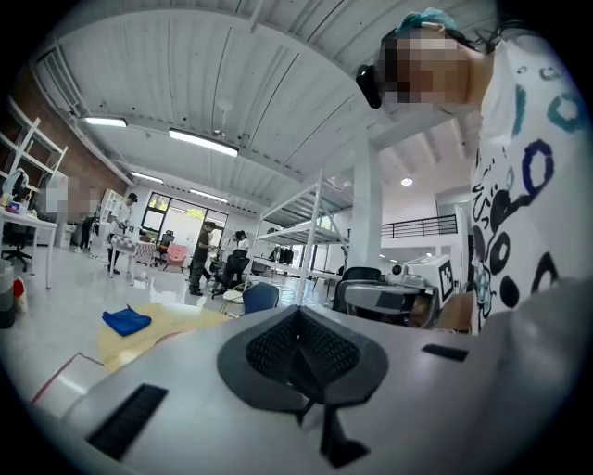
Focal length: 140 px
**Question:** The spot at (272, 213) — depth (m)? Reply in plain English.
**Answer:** In camera coordinates, the spot at (272, 213) has a depth of 2.57 m.

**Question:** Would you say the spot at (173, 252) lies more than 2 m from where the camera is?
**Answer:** yep

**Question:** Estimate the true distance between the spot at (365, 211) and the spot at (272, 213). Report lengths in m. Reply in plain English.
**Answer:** The distance from the spot at (365, 211) to the spot at (272, 213) is 1.70 m.

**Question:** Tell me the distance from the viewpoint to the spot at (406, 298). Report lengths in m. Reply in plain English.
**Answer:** The camera sees the spot at (406, 298) at a depth of 0.13 m.

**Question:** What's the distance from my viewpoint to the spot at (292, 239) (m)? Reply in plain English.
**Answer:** From the viewpoint of this photo, the spot at (292, 239) is 2.28 m away.

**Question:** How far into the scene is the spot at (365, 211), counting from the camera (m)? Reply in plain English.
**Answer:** Relative to the camera, the spot at (365, 211) sits at a depth of 1.29 m.

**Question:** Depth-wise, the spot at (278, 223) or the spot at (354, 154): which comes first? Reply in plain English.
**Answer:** Of the two, the spot at (278, 223) and the spot at (354, 154), the one nearest the camera is the spot at (354, 154).

